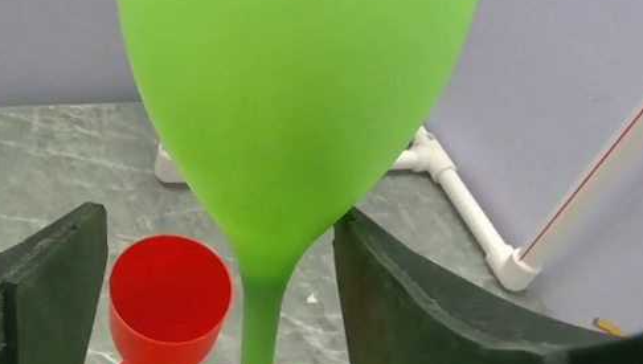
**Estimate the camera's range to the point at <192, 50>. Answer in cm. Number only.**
10.3

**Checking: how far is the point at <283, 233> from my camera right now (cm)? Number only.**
12.6

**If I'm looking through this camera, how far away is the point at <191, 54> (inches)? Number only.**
4.1

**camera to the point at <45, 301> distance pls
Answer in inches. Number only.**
4.0

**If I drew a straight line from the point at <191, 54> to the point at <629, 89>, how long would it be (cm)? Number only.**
59.0

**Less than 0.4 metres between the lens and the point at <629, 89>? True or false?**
False.

